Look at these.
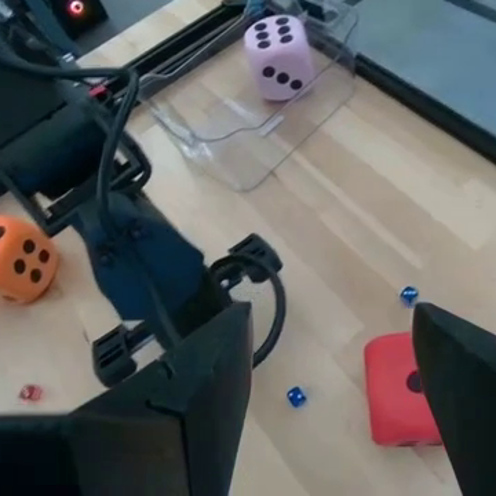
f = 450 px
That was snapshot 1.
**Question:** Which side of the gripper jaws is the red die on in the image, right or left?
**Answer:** right

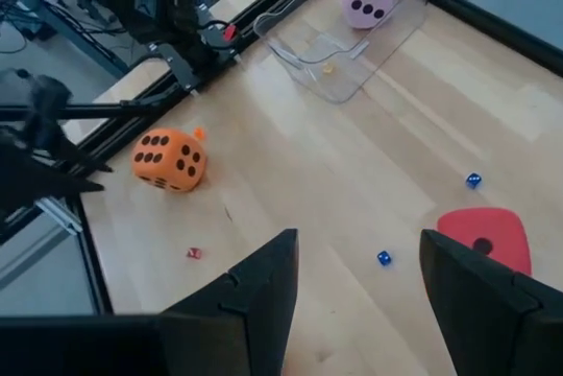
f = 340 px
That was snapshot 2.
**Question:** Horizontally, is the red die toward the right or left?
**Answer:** right

